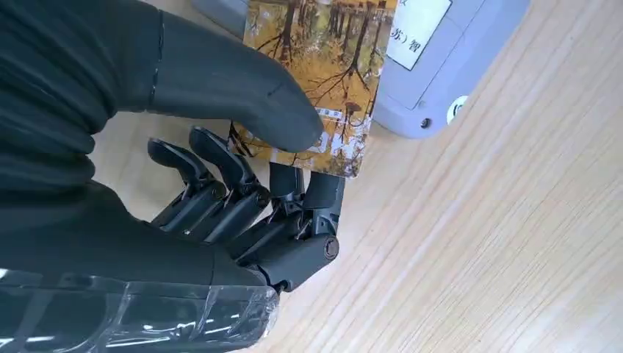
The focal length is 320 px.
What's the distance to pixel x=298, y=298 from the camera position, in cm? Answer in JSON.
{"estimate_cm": 20.7}
